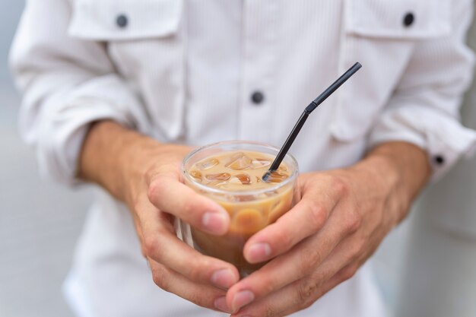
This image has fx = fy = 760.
Q1. Looking at this photo, what's the depth of the black straw in mm? A rough figure will do.
A1. 533 mm

Q2. Can I get the width of the drink in mm? A rough figure will do.
A2. 86 mm

Q3. Give an estimate of the overall length of the cup rim. Use mm. A rough figure will do.
A3. 81 mm

